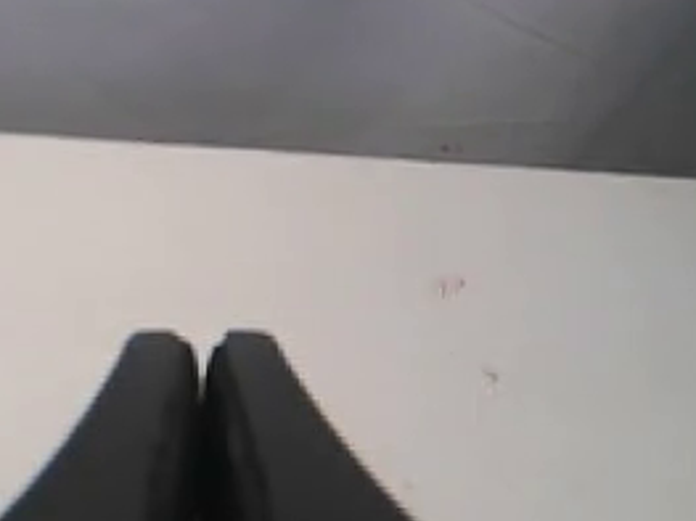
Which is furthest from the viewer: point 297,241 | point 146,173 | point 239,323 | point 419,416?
point 146,173

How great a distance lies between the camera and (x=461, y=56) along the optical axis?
1009mm

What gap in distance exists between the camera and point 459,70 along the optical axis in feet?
3.327

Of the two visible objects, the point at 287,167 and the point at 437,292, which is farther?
the point at 287,167

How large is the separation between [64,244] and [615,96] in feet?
1.809

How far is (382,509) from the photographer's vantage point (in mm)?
89

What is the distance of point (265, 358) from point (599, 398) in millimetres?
451

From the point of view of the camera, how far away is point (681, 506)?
490mm

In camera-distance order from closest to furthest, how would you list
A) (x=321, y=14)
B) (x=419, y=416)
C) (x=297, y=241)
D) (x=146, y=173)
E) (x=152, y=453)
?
(x=152, y=453) → (x=419, y=416) → (x=297, y=241) → (x=146, y=173) → (x=321, y=14)

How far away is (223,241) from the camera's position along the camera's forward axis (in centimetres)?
63.2

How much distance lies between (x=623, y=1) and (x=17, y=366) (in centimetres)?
62.2

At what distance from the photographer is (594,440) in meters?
0.520

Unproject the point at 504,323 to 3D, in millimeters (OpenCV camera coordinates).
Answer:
(67, 27, 588)

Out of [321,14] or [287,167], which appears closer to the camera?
[287,167]

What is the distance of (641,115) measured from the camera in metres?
1.046

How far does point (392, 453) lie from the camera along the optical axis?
499 mm

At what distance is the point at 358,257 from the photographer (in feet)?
2.065

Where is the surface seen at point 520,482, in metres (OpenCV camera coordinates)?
(0.060, 0.079, 0.493)

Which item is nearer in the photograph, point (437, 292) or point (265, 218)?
point (437, 292)

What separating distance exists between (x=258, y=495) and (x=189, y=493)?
1.2 cm

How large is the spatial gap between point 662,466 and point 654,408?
1.45 inches

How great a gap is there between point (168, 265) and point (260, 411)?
0.512 metres

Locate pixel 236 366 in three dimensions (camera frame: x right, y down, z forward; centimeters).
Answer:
(-0.9, 0.9, 10.9)
